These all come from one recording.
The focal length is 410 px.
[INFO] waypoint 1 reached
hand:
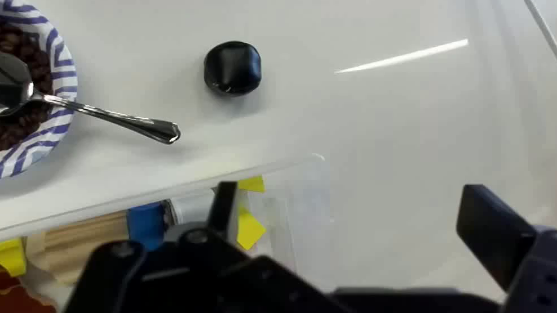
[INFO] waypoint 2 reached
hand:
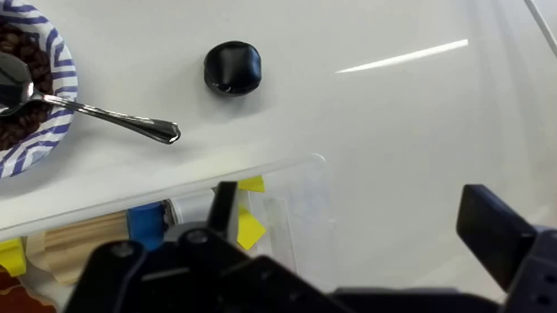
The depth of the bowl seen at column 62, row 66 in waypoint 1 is 319mm.
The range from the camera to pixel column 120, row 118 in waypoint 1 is 347mm.
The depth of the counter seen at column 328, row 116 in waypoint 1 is 501mm.
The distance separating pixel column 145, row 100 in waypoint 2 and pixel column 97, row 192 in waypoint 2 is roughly 96mm.
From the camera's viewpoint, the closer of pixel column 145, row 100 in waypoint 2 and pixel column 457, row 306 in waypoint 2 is pixel column 457, row 306 in waypoint 2.
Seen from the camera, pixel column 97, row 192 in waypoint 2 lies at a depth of 377mm.
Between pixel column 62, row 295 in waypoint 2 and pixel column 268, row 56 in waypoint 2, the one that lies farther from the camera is pixel column 268, row 56 in waypoint 2.
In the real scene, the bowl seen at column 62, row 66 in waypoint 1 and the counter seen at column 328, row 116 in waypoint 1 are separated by 294mm, point to point.
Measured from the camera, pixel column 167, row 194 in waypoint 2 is 406mm away.
